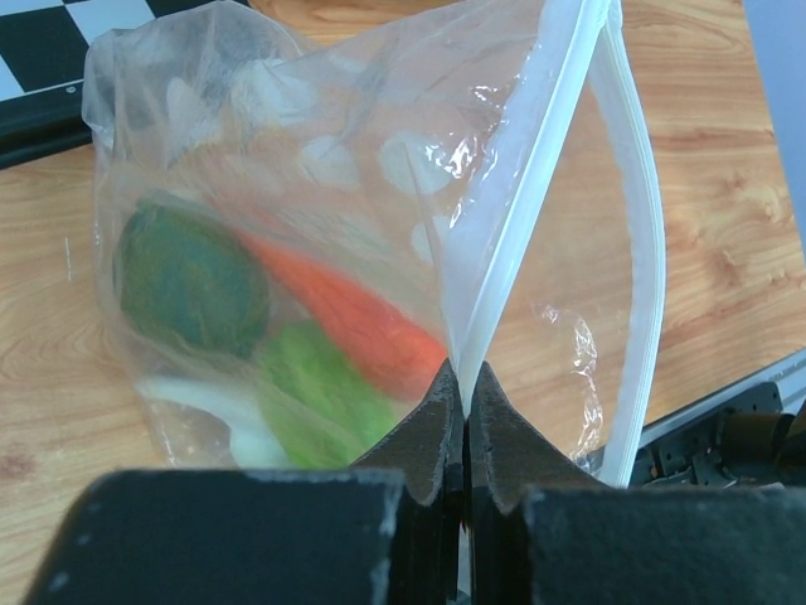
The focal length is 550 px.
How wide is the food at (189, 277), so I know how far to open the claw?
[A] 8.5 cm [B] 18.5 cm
[A] 8.5 cm
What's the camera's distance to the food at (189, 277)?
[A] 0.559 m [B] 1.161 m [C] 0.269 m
[C] 0.269 m
